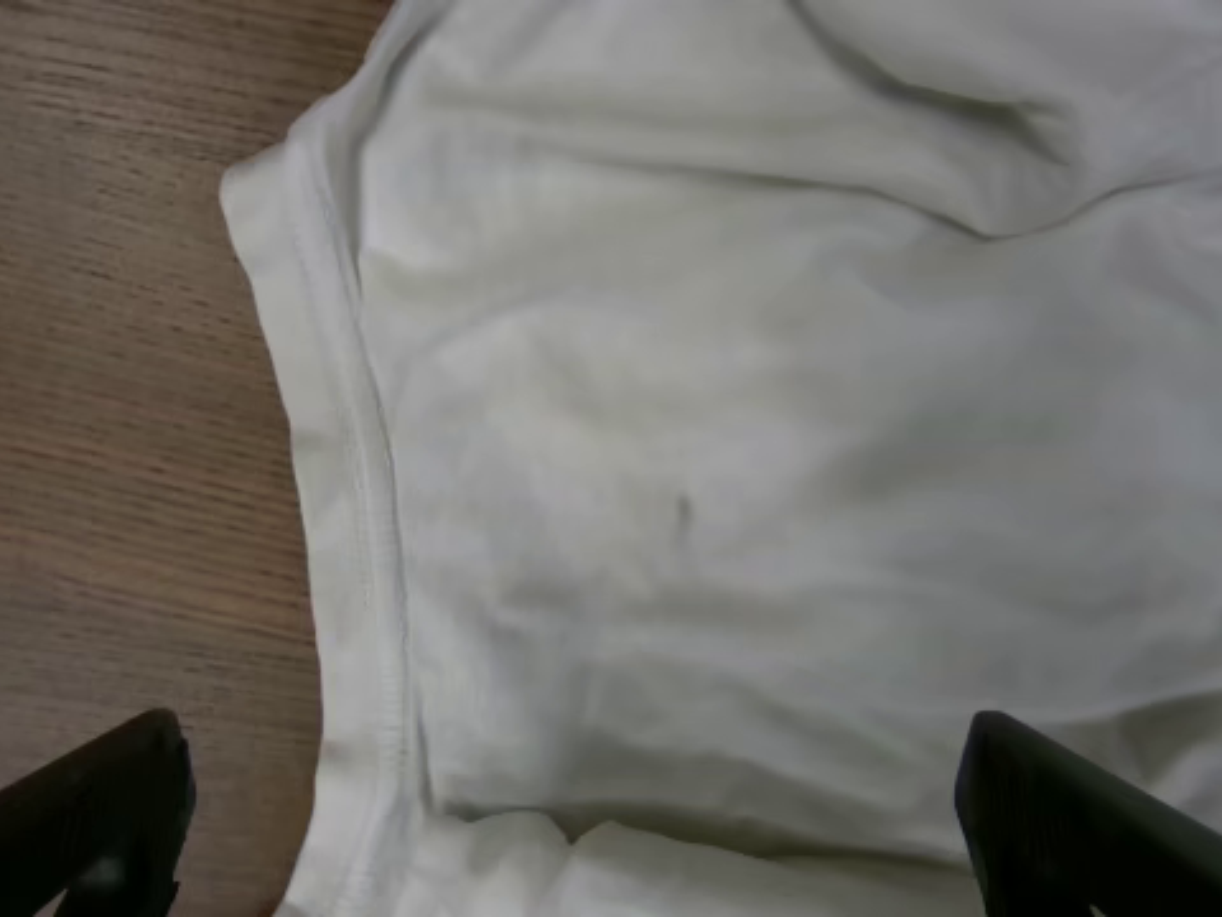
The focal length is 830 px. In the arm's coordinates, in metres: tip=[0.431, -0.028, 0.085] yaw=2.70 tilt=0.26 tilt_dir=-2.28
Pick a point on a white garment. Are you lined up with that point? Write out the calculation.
White garment: at (831, 317)
Spot straight below the gripper: (548, 523)
Error right in the picture ≈ 0.063 m
Error up in the picture ≈ 0.046 m
Picture right, in the arm's axes = (cos(yaw), sin(yaw)) = (cos(2.70), sin(2.70)) = (-0.904, 0.427)
Picture up, in the arm's axes = (-sin(yaw), cos(yaw)) = (-0.427, -0.904)
Move = error right × picture right + error up × picture up = 0.063 × (-0.904, 0.427) + 0.046 × (-0.427, -0.904) = (-0.077, -0.015) m
Goal = tip + move = (0.431, -0.028) + (-0.077, -0.015) = (0.354, -0.043) m
Length of the move = √((-0.077)² + (-0.015)²) = 0.078 m
Lined up (within 0.02 m)? 0.078 ≥ 0.02, so no
